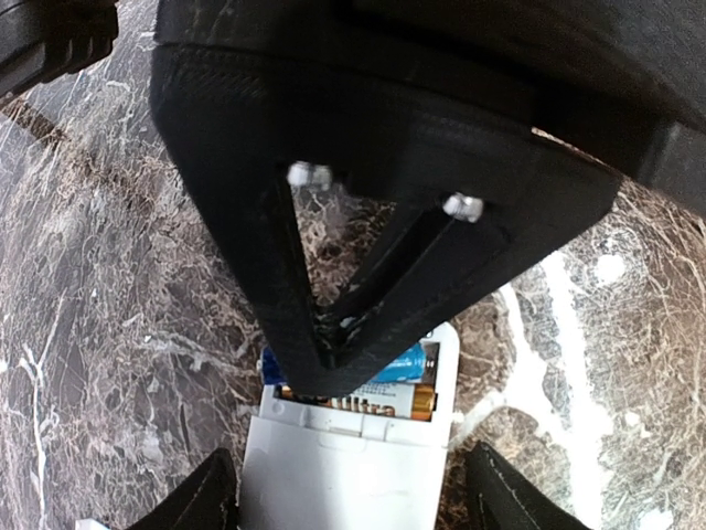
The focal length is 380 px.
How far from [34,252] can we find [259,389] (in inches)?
7.05

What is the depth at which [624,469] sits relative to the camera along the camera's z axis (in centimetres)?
8.1

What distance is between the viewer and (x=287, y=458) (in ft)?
0.30

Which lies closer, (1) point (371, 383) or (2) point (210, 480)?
(2) point (210, 480)

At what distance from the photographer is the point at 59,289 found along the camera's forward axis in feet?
0.53

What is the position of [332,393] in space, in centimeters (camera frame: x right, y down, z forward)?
(-0.3, 3.1, 9.0)

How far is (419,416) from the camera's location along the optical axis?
0.300 ft

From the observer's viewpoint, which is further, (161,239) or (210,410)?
(161,239)

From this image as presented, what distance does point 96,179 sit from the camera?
0.590 feet

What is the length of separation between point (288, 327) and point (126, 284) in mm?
114

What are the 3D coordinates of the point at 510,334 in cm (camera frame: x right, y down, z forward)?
(5.0, 2.0, 10.5)

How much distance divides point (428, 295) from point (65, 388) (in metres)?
0.17

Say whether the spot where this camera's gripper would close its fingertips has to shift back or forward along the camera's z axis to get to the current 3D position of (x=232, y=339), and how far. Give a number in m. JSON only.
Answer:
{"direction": "forward", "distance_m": 0.034}

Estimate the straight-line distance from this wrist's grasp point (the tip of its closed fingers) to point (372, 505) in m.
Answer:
0.01

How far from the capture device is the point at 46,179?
20.0 centimetres

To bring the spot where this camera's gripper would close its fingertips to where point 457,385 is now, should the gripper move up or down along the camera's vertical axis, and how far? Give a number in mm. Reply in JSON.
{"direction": "up", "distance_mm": 19}

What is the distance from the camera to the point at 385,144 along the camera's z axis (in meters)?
0.04

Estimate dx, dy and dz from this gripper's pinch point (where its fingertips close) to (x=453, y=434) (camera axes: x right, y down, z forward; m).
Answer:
(0.030, -0.005, 0.007)

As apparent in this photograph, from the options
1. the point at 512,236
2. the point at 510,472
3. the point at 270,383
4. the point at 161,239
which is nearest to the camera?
the point at 512,236

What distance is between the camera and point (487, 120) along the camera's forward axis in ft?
0.12

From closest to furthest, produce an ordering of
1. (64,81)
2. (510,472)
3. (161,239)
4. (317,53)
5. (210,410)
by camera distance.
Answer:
1. (317,53)
2. (510,472)
3. (210,410)
4. (161,239)
5. (64,81)

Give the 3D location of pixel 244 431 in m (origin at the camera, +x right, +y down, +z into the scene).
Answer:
(-0.033, 0.055, 0.115)

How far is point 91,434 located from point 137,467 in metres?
0.03

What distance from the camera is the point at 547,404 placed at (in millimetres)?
95

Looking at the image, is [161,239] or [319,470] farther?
[161,239]

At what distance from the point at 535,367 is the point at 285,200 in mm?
90

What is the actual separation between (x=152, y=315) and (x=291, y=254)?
10.9 cm
